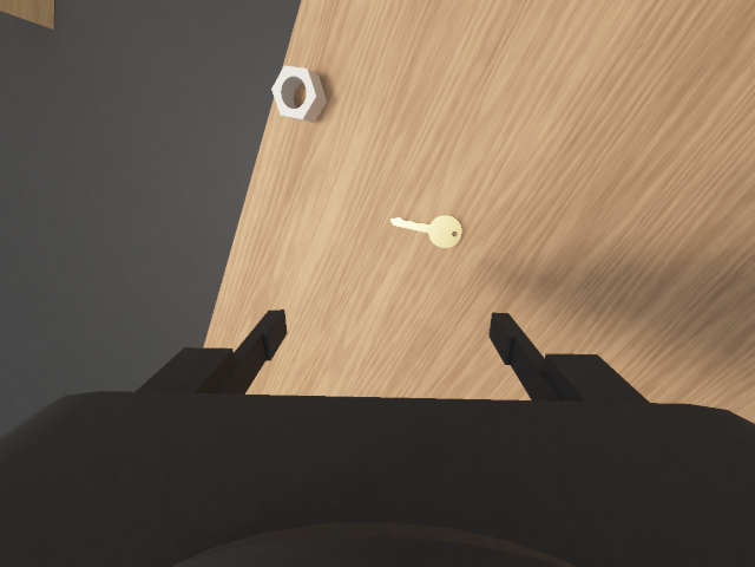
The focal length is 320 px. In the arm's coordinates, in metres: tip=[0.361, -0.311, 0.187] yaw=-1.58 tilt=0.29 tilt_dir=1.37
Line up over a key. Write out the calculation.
Key: at (435, 229)
Going straight down, the gripper lands at: (434, 258)
Gap right in the picture ≈ 0.000 m
Gap up in the picture ≈ 0.023 m
Picture right, in the arm's axes = (cos(yaw), sin(yaw)) = (cos(-1.58), sin(-1.58)) = (-0.009, -1.000)
Picture up, in the arm's axes = (-sin(yaw), cos(yaw)) = (1.000, -0.009)
Move = gap right × picture right + gap up × picture up = 0.000 × (-0.009, -1.000) + 0.023 × (1.000, -0.009) = (0.023, 0.000) m
New position = tip + move = (0.361, -0.311) + (0.023, 0.000) = (0.384, -0.311) m
Distance to move = √(0.023² + 0.000²) = 0.023 m
Lined up to begin with (within 0.02 m)? 0.023 ≥ 0.02, so no
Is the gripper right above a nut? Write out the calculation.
Nut: at (288, 91)
Going straight down, the gripper lands at: (434, 258)
Gap right in the picture ≈ -0.115 m
Gap up in the picture ≈ 0.122 m
Picture right, in the arm's axes = (cos(yaw), sin(yaw)) = (cos(-1.58), sin(-1.58)) = (-0.009, -1.000)
Picture up, in the arm's axes = (-sin(yaw), cos(yaw)) = (1.000, -0.009)
Move = gap right × picture right + gap up × picture up = -0.115 × (-0.009, -1.000) + 0.122 × (1.000, -0.009) = (0.123, 0.114) m
New position = tip + move = (0.361, -0.311) + (0.123, 0.114) = (0.484, -0.197) m
Distance to move = √(0.123² + 0.114²) = 0.168 m
Lined up (within 0.02 m)? 0.168 ≥ 0.02, so no
